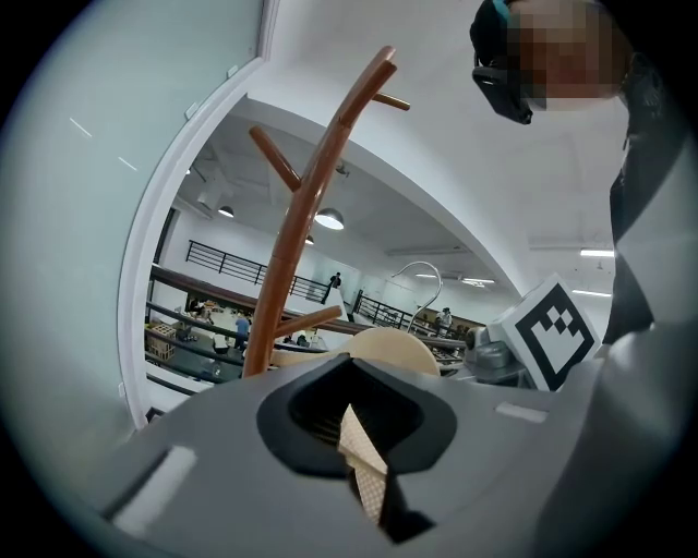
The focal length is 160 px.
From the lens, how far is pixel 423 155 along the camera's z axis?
1245 mm

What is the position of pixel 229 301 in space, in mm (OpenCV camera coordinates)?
(-734, 155, 875)

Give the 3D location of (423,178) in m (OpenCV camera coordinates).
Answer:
(0.646, -0.854, 1.237)

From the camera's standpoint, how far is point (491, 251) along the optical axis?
71.85 inches

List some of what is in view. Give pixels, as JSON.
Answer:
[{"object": "rack", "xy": [305, 207]}]

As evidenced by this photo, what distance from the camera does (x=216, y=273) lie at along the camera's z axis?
582.1 centimetres

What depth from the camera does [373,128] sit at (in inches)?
40.50

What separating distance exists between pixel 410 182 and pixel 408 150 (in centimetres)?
29.5

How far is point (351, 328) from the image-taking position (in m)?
1.25

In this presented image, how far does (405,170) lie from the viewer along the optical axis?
3.787ft

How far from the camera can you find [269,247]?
21.565ft

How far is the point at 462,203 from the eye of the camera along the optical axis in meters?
1.49
